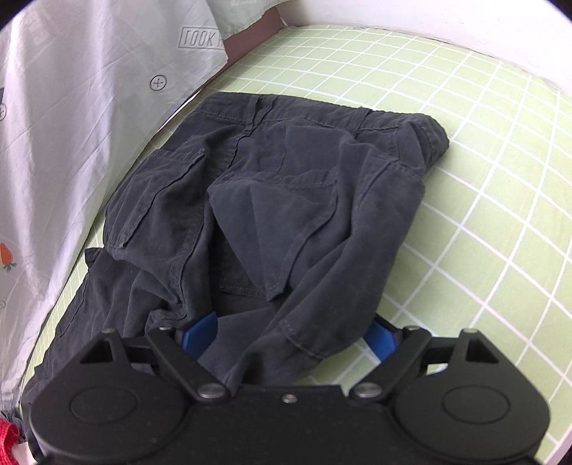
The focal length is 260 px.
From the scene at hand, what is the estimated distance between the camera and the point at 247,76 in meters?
0.391

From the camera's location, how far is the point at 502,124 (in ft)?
0.597

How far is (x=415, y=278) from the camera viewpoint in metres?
0.172

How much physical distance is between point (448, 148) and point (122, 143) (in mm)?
456

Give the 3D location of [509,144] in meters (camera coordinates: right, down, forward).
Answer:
(0.204, -0.099, 0.173)

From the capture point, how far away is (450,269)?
0.164 m

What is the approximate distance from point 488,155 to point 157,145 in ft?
1.599

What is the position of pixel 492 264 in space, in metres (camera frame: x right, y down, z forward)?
(0.144, 0.011, 0.152)

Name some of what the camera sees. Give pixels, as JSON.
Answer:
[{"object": "white wall", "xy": [464, 18]}, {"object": "shorts", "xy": [271, 200]}]

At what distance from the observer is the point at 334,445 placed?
40 mm

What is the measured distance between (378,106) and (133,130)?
37.4 centimetres

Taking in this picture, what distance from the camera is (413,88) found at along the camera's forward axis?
0.787ft

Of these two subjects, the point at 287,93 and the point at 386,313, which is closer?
the point at 386,313

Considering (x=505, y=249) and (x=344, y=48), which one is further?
(x=344, y=48)

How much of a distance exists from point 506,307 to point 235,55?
1.936 ft

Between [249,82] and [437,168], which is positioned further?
[249,82]

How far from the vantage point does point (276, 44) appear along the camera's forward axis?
0.416 meters

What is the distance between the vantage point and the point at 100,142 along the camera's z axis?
1.035ft
